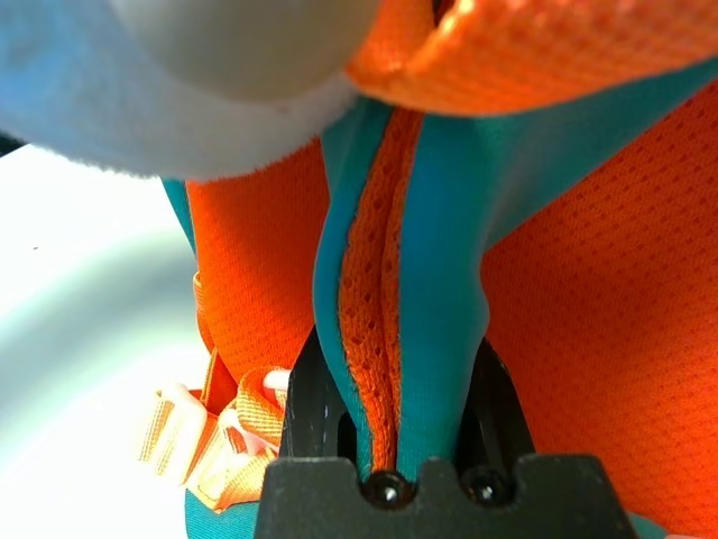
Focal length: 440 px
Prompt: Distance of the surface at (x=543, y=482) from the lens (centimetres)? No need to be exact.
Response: 6 centimetres

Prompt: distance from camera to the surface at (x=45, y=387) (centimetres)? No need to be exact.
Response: 27 centimetres

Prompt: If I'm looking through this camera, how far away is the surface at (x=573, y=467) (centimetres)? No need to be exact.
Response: 6 centimetres

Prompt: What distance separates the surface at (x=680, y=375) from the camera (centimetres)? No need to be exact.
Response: 9 centimetres

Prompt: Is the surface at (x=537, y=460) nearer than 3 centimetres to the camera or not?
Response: nope

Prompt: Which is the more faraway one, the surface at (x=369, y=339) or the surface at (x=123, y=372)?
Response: the surface at (x=123, y=372)

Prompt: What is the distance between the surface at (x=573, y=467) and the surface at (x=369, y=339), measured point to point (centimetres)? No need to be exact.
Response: 3 centimetres

